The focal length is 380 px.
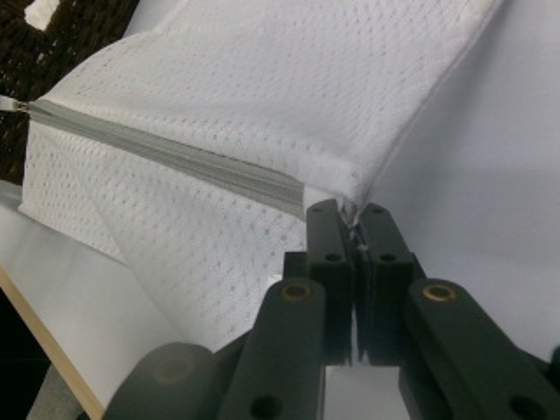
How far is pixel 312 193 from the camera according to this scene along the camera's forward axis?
0.408 ft

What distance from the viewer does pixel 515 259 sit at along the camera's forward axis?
0.11 meters

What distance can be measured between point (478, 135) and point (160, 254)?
0.14 metres

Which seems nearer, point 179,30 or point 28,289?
point 179,30

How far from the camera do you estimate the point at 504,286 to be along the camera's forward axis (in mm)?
112

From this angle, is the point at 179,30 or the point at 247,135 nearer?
the point at 247,135

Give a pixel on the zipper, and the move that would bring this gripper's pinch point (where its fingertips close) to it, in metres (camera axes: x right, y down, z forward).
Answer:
(158, 153), offset (-0.078, -0.037, 0.083)

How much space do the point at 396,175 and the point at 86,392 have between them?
24.1 cm

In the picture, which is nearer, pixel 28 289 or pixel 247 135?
pixel 247 135

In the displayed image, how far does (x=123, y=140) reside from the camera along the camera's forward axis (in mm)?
215

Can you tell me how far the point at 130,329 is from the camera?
0.799 feet

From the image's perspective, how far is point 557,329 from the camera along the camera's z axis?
0.10 metres

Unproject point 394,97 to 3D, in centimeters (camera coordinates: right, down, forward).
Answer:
(4.7, -4.6, 15.0)

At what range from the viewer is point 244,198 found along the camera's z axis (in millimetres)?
154

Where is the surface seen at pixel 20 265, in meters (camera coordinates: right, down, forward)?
(-0.269, 0.057, 0.416)

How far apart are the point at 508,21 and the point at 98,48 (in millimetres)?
418

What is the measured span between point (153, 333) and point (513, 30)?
9.11 inches

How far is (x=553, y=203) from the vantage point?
0.11 m

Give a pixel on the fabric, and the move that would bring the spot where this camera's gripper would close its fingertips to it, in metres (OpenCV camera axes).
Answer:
[340,174], offset (0.001, -0.020, 0.006)
